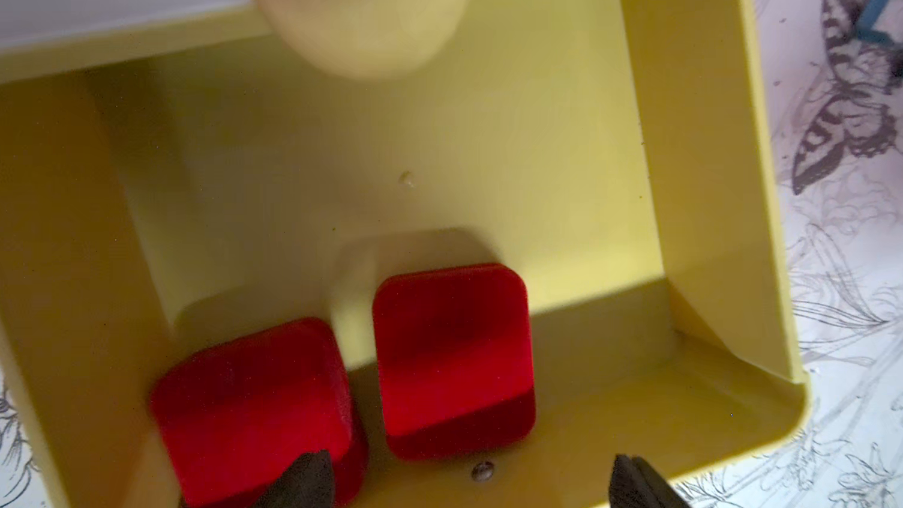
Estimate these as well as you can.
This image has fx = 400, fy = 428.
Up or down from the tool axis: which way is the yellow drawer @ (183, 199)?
Up.
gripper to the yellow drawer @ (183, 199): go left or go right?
Left.
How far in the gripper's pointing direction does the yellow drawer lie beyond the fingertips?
68 millimetres.
